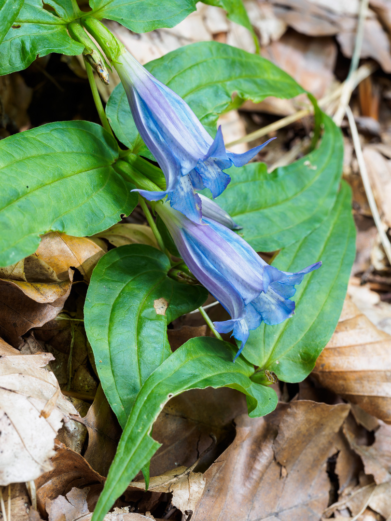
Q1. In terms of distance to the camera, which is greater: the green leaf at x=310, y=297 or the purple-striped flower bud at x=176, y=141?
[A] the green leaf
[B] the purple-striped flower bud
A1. A

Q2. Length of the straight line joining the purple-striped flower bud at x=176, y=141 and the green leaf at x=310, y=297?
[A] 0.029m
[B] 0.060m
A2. B

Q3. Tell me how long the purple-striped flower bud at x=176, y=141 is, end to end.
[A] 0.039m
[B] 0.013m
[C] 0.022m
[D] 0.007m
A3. A

